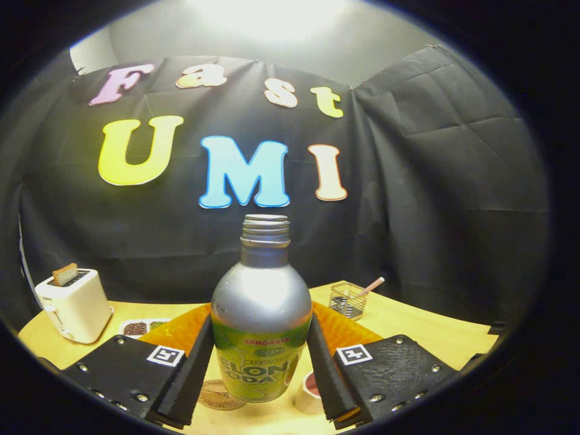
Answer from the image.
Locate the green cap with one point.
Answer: not in frame
Depth estimate for the bottle, please.
Answer: about 88 millimetres
Now find how far pixel (x=251, y=148) is from pixel (x=258, y=179).
Answer: about 145 millimetres
Range to pixel (x=145, y=167)?
Answer: about 496 millimetres
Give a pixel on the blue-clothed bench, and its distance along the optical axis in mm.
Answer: no blue-clothed bench in view
